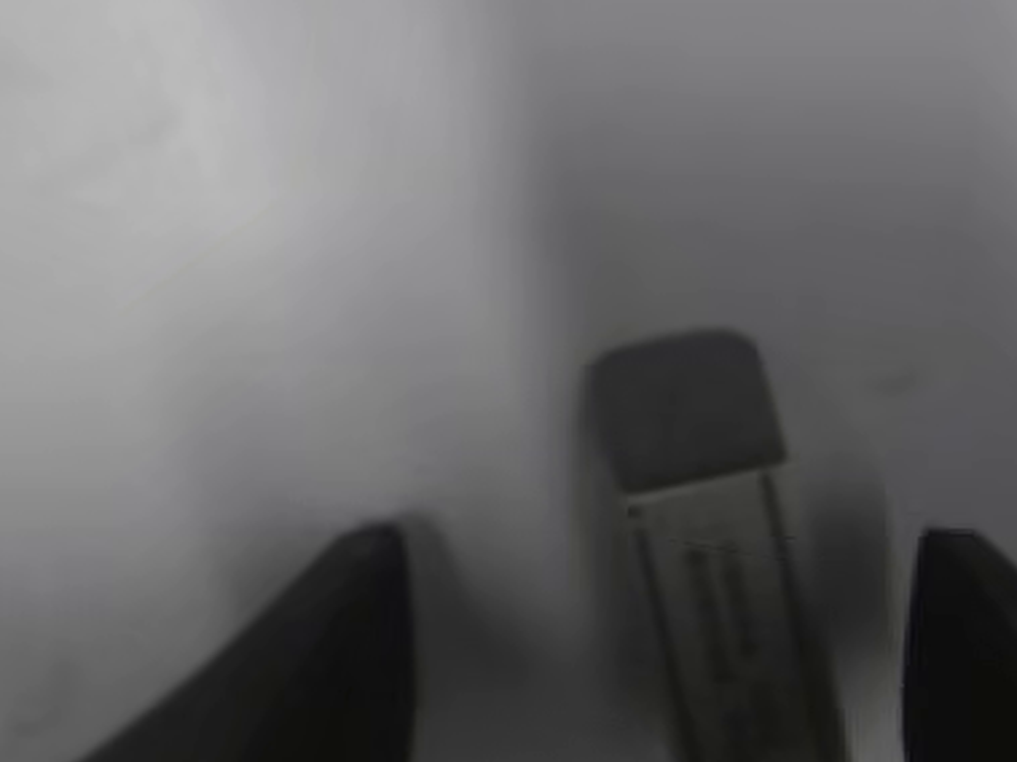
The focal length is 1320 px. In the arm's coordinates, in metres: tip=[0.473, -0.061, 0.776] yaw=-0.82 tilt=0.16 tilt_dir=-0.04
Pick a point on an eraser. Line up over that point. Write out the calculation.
Eraser: at (731, 698)
Where the gripper would land: (652, 620)
Offset right in the picture ≈ 0.007 m
Offset up in the picture ≈ -0.008 m
Picture right, in the arm's axes = (cos(yaw), sin(yaw)) = (cos(-0.82), sin(-0.82)) = (0.682, -0.731)
Picture up, in the arm's axes = (-sin(yaw), cos(yaw)) = (0.731, 0.682)
Move = offset right × picture right + offset up × picture up = 0.007 × (0.682, -0.731) + (-0.008) × (0.731, 0.682) = (-0.001, -0.011) m
Goal = tip + move = (0.473, -0.061) + (-0.001, -0.011) = (0.472, -0.072) m
Distance to move = √((-0.001)² + (-0.011)²) = 0.011 m
Lined up already (within 0.02 m)? 0.011 < 0.02, so yes
